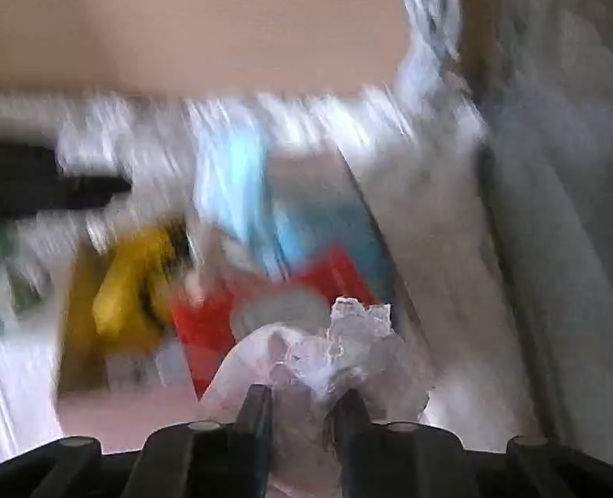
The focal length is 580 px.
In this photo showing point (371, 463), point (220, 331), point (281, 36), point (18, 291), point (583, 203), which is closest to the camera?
point (371, 463)

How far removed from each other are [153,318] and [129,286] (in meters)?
0.03

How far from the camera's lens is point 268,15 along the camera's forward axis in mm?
441

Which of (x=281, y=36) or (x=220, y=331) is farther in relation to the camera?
(x=281, y=36)

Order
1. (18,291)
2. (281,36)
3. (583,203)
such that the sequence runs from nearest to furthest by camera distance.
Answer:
(583,203) → (18,291) → (281,36)

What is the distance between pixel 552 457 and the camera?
0.257ft

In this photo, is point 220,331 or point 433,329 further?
point 433,329

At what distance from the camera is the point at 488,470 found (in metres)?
0.08

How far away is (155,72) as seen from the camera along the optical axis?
47.7 centimetres

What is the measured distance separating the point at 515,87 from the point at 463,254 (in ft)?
0.38

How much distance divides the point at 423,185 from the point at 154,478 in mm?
378

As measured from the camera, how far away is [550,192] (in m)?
0.28

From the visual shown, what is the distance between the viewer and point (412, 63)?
0.42m

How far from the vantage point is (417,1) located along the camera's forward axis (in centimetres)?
38.1

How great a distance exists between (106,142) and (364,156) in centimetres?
21.7

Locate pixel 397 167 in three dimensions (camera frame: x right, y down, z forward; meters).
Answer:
(0.068, -0.061, 0.441)

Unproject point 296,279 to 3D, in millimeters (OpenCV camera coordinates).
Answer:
(-5, 16, 318)

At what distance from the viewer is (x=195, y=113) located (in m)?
0.49

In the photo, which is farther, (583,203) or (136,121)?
(136,121)

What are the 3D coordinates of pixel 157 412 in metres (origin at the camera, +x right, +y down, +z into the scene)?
(-0.079, 0.086, 0.298)

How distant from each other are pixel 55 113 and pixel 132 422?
0.987 feet

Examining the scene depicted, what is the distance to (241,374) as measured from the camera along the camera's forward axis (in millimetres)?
124
